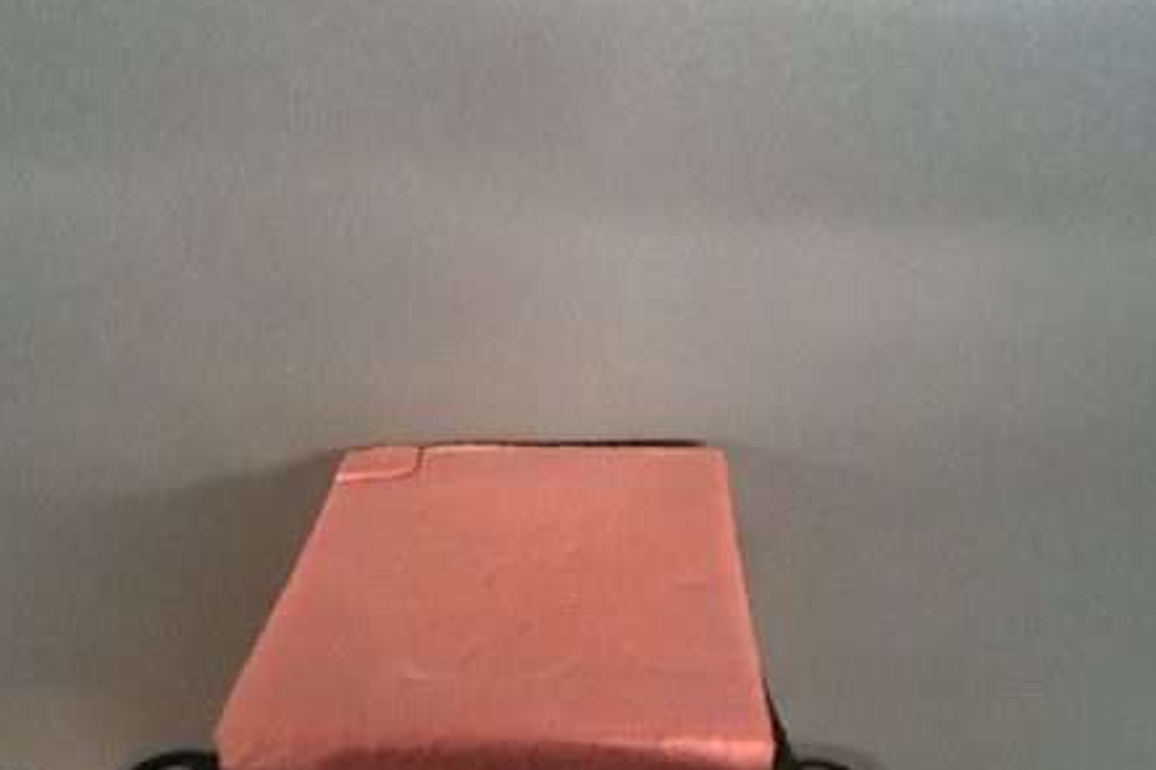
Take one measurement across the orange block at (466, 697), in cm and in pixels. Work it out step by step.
Physical span ≈ 5.7 cm
Edge pixels: (232, 697), (763, 697)
Span in the image = 763 − 232 = 531 px
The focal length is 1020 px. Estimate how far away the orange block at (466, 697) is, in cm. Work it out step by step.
Depth = focal length × physical span ÷ span in the image = 1020 × 5.7 ÷ 531 = 10.9 cm
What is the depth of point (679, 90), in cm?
14.2
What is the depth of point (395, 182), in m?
0.144
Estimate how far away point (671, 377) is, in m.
0.158
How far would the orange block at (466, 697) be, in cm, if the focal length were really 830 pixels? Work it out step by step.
Depth = focal length × physical span ÷ span in the image = 830 × 5.7 ÷ 531 = 8.9 cm
